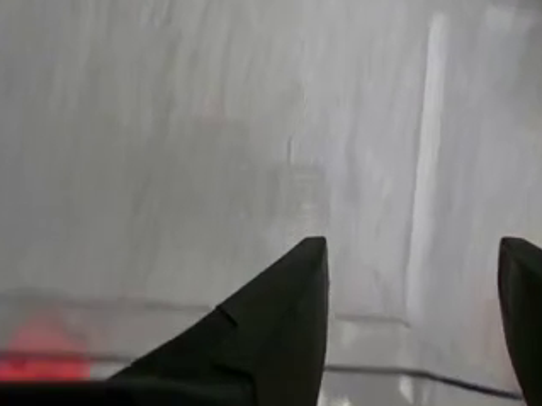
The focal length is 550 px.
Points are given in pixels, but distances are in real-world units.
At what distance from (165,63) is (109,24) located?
2.9cm

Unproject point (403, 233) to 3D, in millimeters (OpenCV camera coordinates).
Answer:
(68, 16, 277)

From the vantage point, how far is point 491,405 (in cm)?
29.3

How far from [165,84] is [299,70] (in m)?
0.06

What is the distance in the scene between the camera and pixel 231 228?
0.27m

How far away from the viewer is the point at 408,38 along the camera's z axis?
0.871ft

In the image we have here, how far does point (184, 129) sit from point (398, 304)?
137mm

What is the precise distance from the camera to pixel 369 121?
26.9 centimetres

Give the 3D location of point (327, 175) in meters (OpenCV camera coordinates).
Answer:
(0.028, -0.013, 0.270)

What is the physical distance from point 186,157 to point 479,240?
0.509 feet

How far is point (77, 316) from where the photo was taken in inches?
10.51

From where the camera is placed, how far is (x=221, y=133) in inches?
10.35

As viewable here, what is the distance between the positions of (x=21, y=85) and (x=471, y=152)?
8.36 inches

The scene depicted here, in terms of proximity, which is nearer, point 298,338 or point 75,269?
point 298,338

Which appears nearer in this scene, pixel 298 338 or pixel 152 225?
pixel 298 338

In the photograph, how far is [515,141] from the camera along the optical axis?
0.28m

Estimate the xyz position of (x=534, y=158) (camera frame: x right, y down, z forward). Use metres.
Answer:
(0.141, -0.023, 0.279)

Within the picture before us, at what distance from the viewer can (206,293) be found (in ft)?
0.89

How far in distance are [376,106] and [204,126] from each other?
8.3 cm

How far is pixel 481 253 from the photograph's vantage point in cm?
28.2
